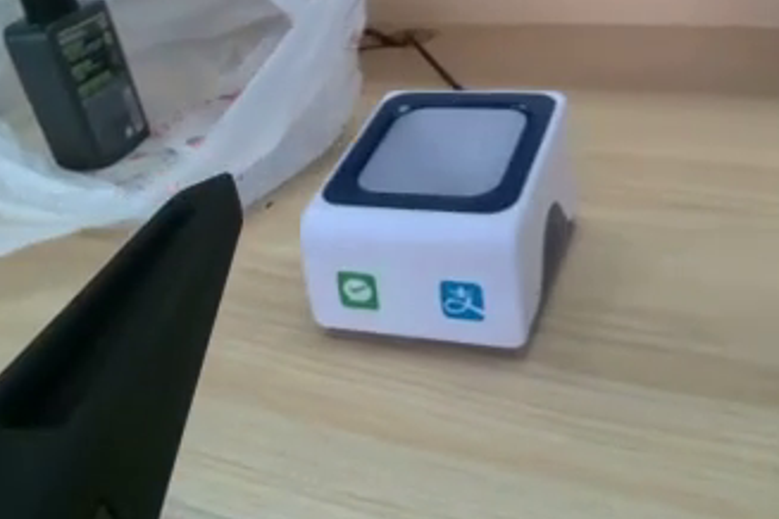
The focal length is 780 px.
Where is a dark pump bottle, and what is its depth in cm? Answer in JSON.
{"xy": [70, 63], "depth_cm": 50.6}
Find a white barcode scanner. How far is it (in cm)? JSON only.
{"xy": [434, 246], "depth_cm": 31.0}
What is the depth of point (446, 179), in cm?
34.0
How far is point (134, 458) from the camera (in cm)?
8.6
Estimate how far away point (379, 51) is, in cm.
68.4
